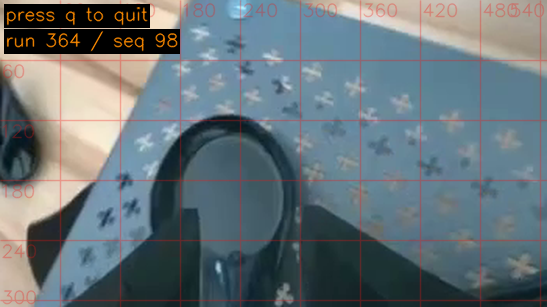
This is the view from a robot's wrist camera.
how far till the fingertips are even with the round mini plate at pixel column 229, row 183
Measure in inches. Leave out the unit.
2.3

